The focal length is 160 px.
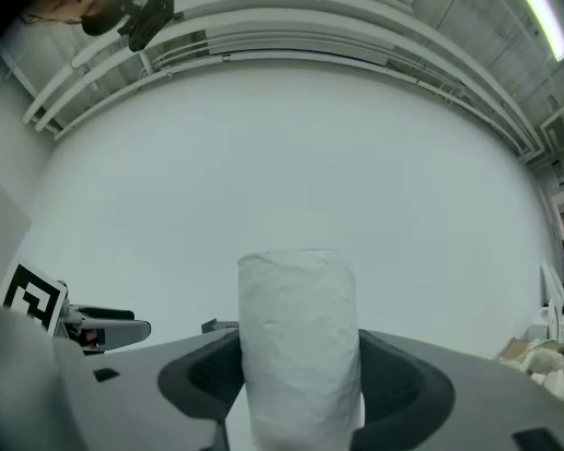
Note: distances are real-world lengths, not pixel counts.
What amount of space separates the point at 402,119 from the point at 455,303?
3.131ft

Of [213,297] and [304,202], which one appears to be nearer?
[213,297]

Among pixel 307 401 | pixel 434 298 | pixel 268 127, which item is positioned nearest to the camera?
pixel 307 401

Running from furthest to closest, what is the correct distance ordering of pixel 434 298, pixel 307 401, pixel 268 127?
pixel 268 127, pixel 434 298, pixel 307 401

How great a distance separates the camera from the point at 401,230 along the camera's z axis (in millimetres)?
470

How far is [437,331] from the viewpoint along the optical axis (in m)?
0.337

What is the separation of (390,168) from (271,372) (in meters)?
0.732

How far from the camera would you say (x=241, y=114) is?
0.673m

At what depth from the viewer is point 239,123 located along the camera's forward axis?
647 millimetres

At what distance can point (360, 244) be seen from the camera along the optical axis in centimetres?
45.5

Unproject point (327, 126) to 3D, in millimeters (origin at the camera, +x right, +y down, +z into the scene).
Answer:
(179, -428, 642)

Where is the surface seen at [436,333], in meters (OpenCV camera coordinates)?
(0.515, 0.355, 0.334)

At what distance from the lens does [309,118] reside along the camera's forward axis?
659 mm

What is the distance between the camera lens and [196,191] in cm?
53.0

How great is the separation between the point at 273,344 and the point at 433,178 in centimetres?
88.7

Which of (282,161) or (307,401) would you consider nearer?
(307,401)

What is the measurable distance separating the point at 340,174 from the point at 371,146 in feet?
0.758

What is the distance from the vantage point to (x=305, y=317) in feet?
0.257

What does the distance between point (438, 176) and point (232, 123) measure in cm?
95.4

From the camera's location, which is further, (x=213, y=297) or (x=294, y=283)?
(x=213, y=297)

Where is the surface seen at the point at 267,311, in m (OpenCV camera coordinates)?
(-0.009, 0.048, 0.084)

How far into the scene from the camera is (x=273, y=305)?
0.084m

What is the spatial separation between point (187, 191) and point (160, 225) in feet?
0.463
